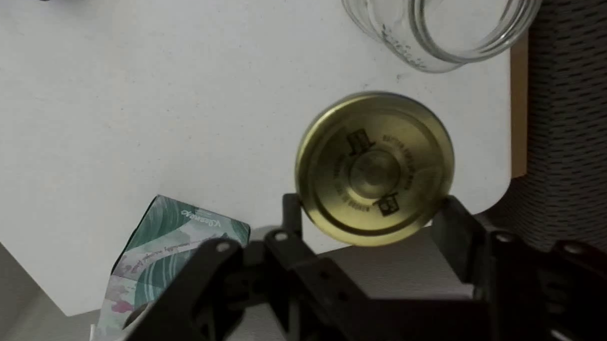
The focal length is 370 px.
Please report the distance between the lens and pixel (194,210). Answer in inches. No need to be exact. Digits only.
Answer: 17
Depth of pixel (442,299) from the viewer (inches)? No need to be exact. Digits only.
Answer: 4
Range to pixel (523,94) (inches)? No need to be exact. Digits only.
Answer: 17
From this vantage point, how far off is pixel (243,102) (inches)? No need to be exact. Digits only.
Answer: 15
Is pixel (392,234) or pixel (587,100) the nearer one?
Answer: pixel (392,234)
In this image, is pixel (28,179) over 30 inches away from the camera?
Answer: No
